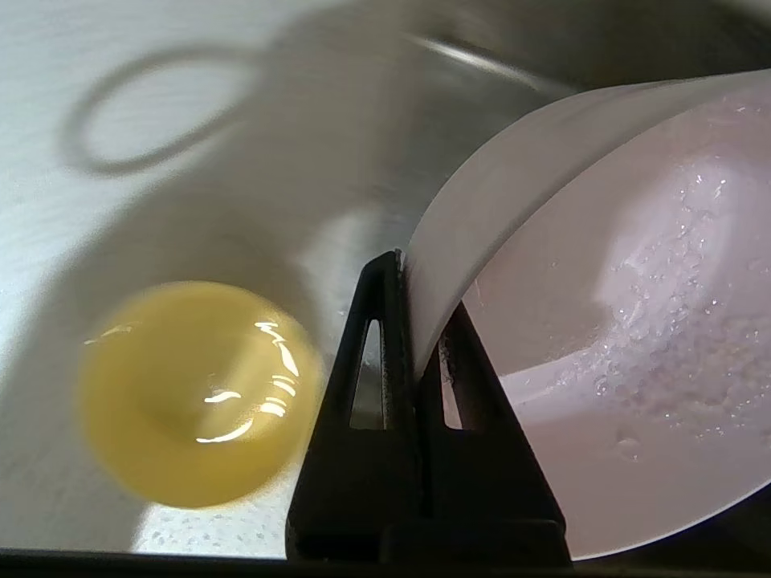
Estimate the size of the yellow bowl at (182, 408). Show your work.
Real span: about 12.8 cm
Opposite edges: (114, 477), (281, 310)
Apparent span = sqrt((281 - 114)^2 + (477 - 310)^2) = 236 px
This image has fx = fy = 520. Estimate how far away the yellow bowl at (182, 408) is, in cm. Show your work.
Depth = focal length * real span / apparent span = 520 * 12.8 / 236 = 28.2 cm
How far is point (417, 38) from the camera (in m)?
0.312
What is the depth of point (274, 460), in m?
0.300
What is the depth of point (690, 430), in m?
0.163
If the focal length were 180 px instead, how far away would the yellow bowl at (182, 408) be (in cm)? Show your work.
Depth = focal length * real span / apparent span = 180 * 12.8 / 236 = 9.8 cm
